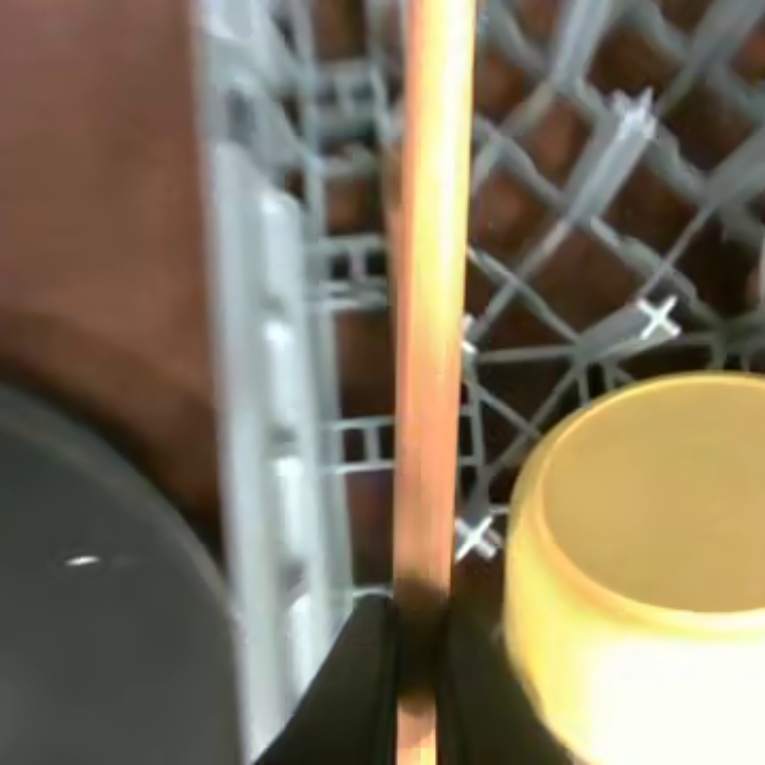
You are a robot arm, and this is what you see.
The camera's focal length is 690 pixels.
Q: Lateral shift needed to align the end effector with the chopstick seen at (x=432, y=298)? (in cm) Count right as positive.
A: +0.2
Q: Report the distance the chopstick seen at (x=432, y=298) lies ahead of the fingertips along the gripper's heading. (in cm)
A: 0.9
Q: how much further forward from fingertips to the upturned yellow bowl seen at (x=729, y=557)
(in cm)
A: 5.3
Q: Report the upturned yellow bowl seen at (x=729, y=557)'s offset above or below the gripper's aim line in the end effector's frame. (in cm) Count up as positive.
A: -3.0
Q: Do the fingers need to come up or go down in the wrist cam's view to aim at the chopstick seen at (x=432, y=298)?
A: up
